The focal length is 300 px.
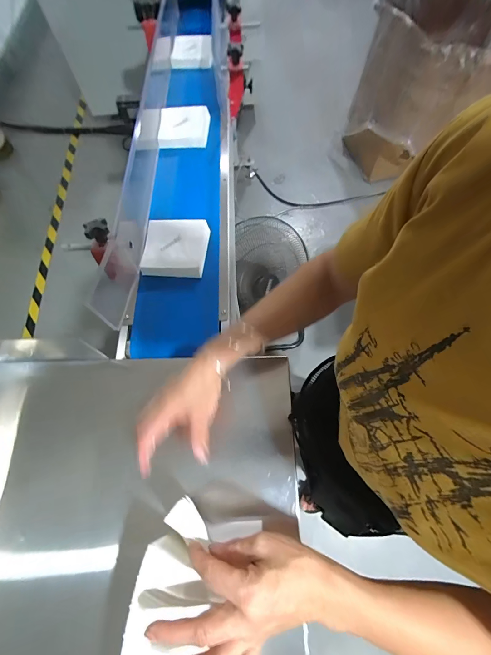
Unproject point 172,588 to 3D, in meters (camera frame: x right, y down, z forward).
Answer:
(-0.071, 0.252, 0.286)

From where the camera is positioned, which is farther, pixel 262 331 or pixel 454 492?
pixel 262 331

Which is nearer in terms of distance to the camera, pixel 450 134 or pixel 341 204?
pixel 450 134

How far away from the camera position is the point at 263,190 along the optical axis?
189.1cm

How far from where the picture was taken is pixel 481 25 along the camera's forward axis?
1.433 metres

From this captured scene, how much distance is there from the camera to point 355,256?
0.365 metres

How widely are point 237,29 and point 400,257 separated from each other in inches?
41.02

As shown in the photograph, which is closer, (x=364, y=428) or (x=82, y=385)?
(x=364, y=428)

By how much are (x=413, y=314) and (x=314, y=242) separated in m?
1.472

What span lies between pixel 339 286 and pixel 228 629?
0.357 meters

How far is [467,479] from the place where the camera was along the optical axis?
191 mm

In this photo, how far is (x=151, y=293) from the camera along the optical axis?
0.559 metres

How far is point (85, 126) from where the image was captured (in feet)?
6.739

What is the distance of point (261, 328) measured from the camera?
0.397 metres

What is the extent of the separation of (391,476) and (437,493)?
3.7 centimetres

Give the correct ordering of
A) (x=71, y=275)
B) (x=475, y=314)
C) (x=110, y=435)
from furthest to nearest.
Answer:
(x=71, y=275)
(x=110, y=435)
(x=475, y=314)

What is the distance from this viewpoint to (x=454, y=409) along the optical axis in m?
0.187

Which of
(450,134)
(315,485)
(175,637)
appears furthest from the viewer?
(315,485)

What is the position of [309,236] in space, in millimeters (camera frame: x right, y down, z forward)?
(351, -495, 1619)

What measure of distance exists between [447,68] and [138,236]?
158.7 centimetres

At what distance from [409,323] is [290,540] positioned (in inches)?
8.94

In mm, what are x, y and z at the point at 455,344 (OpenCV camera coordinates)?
(135, 11, 190)

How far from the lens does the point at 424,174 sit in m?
0.219
